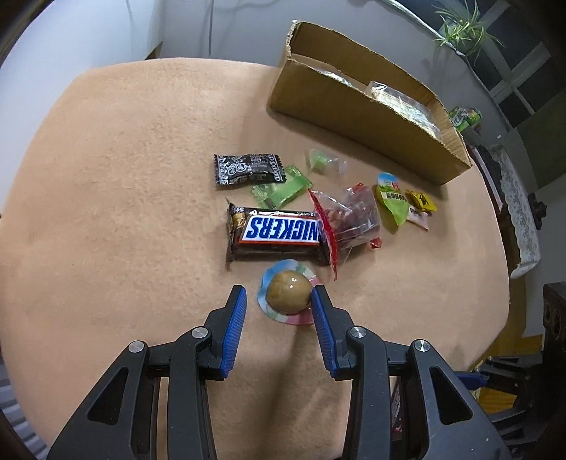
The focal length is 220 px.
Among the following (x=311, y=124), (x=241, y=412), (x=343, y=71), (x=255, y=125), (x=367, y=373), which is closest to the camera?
(x=367, y=373)

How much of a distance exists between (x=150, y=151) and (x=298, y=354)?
17.8 cm

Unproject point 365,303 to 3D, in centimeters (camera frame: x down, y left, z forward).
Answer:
(5.2, -6.6, 15.0)

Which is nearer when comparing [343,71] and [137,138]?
[137,138]

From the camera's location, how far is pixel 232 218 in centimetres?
12.3

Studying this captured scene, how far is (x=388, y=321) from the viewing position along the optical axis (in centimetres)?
15.1

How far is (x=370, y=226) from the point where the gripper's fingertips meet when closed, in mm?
72

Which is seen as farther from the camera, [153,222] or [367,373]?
[153,222]

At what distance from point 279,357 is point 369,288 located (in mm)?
85

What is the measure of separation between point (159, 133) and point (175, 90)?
6.1 cm

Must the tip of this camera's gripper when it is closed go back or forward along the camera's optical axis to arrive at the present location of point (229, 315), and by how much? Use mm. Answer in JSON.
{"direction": "back", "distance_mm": 43}

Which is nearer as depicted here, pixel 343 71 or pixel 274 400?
pixel 274 400

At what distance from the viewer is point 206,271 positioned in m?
0.124

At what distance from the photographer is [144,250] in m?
0.116

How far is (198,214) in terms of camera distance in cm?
13.4

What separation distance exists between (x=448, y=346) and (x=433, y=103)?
35.7cm

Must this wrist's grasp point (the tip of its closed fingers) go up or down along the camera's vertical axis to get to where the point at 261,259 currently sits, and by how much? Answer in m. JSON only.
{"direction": "up", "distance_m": 0.019}

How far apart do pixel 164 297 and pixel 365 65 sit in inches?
14.35

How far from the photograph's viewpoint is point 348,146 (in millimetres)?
198

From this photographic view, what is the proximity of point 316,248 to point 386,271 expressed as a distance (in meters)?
0.073

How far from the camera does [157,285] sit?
11.2 centimetres

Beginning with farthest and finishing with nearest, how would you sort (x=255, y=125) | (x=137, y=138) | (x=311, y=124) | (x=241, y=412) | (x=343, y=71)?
(x=343, y=71) > (x=311, y=124) > (x=255, y=125) > (x=137, y=138) > (x=241, y=412)

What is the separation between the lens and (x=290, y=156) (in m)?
0.171

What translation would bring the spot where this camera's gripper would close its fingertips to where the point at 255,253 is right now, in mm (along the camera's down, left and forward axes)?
(-23, 14, 6)

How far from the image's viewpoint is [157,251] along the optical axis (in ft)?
0.389

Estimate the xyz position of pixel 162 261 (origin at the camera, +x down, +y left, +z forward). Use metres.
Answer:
(0.016, 0.071, 0.118)

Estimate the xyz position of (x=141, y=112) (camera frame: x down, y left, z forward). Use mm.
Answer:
(-109, 123, 143)
